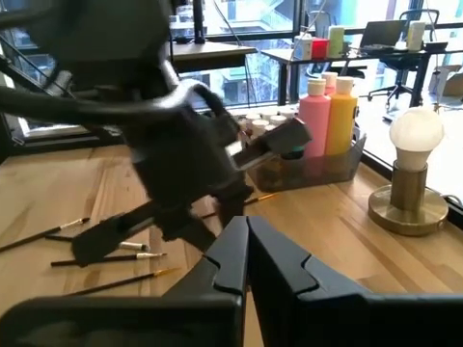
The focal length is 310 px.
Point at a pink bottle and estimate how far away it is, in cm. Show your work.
Location: (314, 104)
Opposite edges: (309, 157), (317, 79)
Size in pixels = √((317 − 309)² + (157 − 79)²) = 78 px
Physical size ≈ 12.6 cm
Distance from the camera = focal length × physical size / size in pixels = 310 × 12.6 / 78 = 50.1 cm
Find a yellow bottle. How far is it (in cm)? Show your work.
Location: (342, 112)
Opposite edges: (338, 153), (345, 77)
Size in pixels = √((345 − 338)² + (153 − 77)²) = 76 px
Physical size ≈ 12.5 cm
Distance from the camera = focal length × physical size / size in pixels = 310 × 12.5 / 76 = 51.0 cm
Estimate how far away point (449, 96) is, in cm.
350.8
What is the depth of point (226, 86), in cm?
344.0
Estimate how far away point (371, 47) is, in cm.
250.2
